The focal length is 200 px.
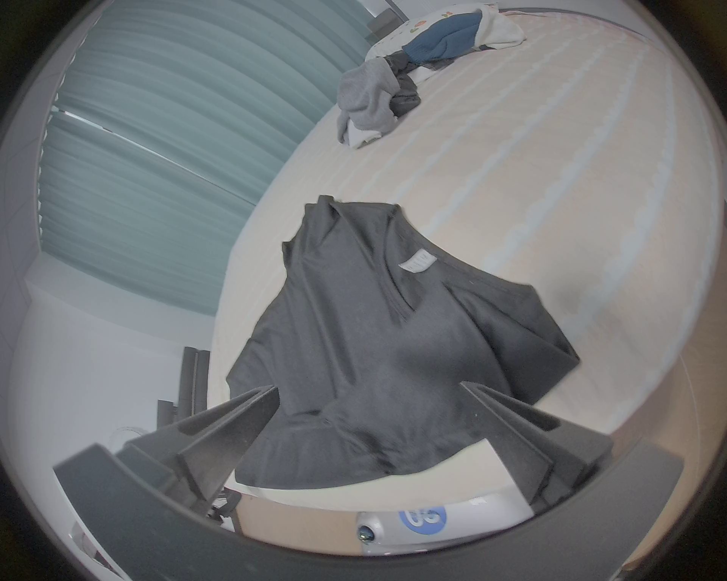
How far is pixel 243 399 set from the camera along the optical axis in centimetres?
6.9

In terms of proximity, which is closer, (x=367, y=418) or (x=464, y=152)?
(x=367, y=418)

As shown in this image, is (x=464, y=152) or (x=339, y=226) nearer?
(x=464, y=152)

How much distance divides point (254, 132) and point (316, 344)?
61.70 inches

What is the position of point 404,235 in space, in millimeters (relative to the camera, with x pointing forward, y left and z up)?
(209, -46, 61)

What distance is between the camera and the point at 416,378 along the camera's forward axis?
5.78 inches

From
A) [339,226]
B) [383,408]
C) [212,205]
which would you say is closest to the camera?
[383,408]

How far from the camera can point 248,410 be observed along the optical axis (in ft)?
0.212

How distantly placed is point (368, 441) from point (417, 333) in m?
0.106

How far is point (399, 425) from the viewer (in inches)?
5.55

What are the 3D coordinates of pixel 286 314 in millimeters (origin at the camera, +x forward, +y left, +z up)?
(334, 136, -42)

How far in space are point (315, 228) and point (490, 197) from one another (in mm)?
281

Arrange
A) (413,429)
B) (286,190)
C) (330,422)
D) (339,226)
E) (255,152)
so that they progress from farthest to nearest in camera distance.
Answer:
(255,152) > (286,190) > (339,226) > (330,422) > (413,429)

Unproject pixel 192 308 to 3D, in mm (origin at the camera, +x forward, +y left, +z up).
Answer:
(1938, 2117, -219)

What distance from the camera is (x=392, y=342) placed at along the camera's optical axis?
0.174 m

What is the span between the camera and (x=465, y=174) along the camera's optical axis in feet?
0.602

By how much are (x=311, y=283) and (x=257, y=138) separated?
1.471m

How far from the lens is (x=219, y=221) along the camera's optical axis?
1.380 m

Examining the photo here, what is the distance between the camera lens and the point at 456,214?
0.592ft

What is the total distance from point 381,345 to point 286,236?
0.416 meters

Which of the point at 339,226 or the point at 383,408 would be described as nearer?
the point at 383,408

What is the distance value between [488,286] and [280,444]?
33.8cm

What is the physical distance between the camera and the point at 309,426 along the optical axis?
0.678 feet
